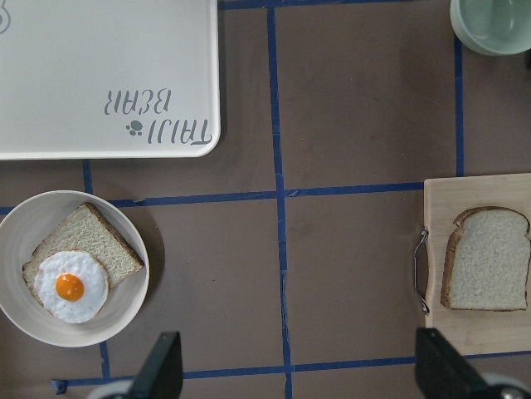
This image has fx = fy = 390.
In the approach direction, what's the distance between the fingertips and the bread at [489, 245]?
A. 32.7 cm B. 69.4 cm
A
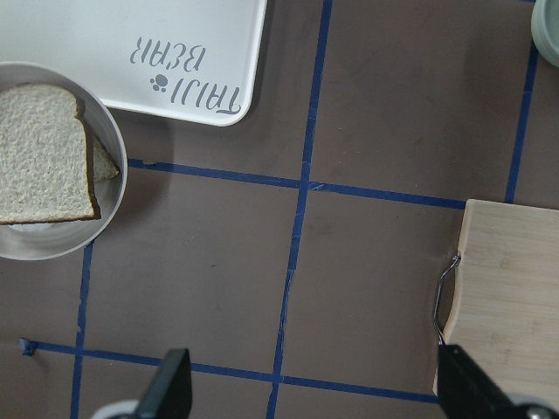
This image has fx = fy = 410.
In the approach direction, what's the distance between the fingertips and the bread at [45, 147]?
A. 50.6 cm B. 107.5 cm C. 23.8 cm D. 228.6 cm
C
